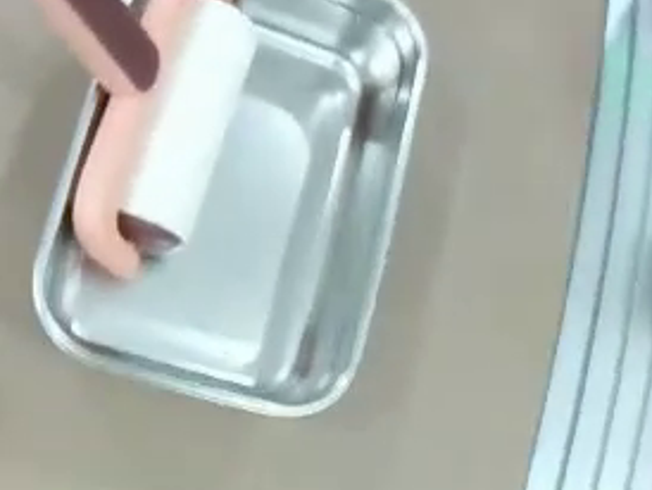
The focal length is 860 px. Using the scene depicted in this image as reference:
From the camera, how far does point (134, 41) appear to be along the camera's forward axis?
0.301 m

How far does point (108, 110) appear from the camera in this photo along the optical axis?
12.45 inches

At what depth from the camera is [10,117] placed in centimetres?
35.8

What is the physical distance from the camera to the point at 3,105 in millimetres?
358

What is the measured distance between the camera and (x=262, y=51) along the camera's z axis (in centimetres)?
40.1

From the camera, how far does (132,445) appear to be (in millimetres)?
347

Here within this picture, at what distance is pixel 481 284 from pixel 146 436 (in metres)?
0.175

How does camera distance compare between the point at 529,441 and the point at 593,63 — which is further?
the point at 593,63

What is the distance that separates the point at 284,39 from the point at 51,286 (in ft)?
0.539

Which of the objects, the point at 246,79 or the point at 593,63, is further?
the point at 593,63

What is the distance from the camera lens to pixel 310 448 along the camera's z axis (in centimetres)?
37.1

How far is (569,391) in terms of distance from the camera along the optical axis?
58.9 cm

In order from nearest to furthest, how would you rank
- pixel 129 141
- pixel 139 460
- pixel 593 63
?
pixel 129 141
pixel 139 460
pixel 593 63

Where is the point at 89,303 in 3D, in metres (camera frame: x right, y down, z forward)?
(-0.099, 0.023, 0.351)

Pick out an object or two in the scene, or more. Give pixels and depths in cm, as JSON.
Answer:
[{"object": "pan", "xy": [343, 160], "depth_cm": 39.7}]

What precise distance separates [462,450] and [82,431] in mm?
175

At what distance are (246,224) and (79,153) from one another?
89 millimetres

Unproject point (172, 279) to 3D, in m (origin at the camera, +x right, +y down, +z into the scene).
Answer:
(-0.065, 0.014, 0.365)
